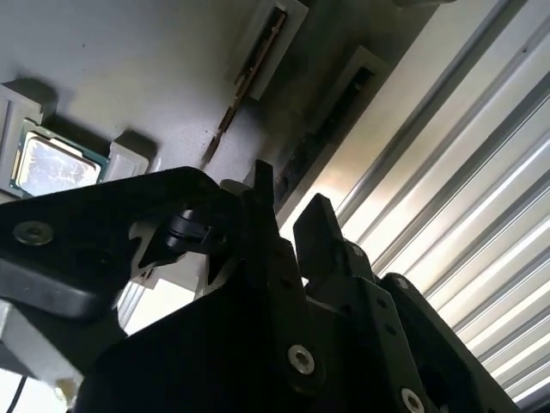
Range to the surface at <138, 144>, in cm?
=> 15.2
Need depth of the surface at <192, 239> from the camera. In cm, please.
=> 10.3
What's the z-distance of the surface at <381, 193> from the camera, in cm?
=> 17.6
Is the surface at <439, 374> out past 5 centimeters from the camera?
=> Yes
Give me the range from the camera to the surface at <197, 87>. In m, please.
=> 0.142
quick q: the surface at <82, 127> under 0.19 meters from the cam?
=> Yes
